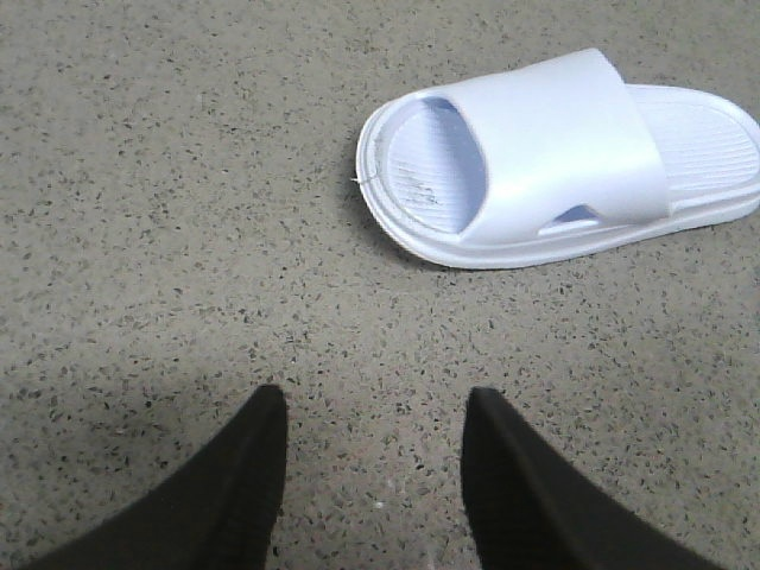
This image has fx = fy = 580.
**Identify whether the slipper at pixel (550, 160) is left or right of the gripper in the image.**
That's right.

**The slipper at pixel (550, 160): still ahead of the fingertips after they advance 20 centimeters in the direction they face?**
no

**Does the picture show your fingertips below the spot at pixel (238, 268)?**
Yes.

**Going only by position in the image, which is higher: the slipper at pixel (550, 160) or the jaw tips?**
In the image, the slipper at pixel (550, 160) appears higher than the jaw tips.

